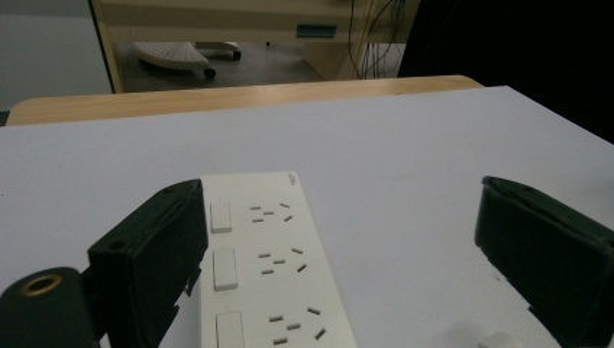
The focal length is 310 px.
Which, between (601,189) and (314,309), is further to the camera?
(601,189)

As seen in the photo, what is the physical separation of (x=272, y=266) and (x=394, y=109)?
0.346 metres

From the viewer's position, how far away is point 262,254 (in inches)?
8.39

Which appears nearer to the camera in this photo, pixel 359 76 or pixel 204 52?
pixel 359 76

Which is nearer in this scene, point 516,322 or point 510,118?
point 516,322

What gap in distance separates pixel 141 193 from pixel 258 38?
4.349 feet

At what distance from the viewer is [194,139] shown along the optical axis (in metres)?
0.337

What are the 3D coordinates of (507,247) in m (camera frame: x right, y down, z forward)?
(0.052, 0.019, 0.081)

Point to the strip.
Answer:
(264, 267)

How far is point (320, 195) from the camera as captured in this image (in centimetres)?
30.3

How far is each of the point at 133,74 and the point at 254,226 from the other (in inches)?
66.40

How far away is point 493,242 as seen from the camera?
8.6cm

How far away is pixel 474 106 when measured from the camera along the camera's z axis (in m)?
0.534

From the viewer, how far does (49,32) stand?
1.055m

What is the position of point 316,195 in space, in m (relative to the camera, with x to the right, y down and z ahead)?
(0.010, 0.021, 0.302)

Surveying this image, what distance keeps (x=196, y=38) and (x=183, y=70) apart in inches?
17.76

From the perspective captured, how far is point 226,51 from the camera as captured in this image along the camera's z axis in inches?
77.69

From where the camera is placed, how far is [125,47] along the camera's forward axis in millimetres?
1701
